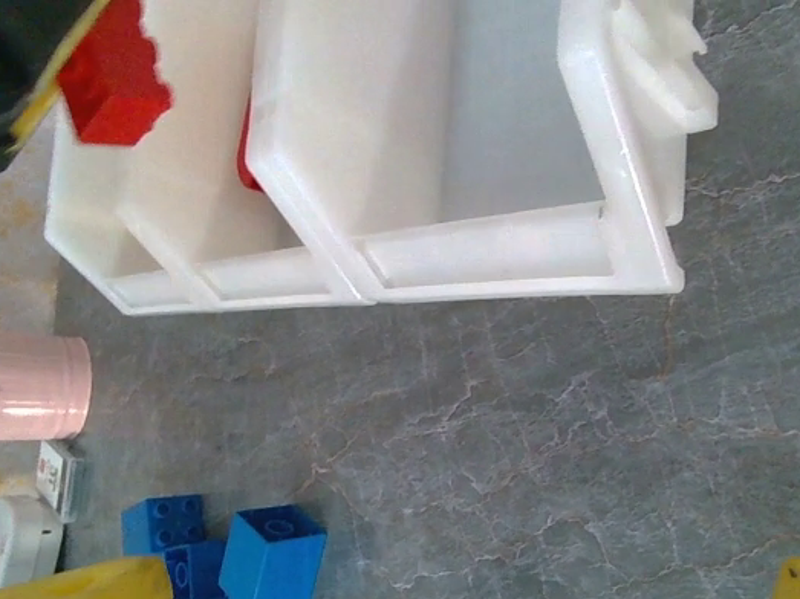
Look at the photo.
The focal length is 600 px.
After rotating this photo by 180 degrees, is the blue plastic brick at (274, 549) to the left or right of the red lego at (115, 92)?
left

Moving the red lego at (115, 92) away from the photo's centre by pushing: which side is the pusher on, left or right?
right

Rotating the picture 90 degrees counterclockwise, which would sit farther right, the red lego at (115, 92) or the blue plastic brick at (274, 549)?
the blue plastic brick

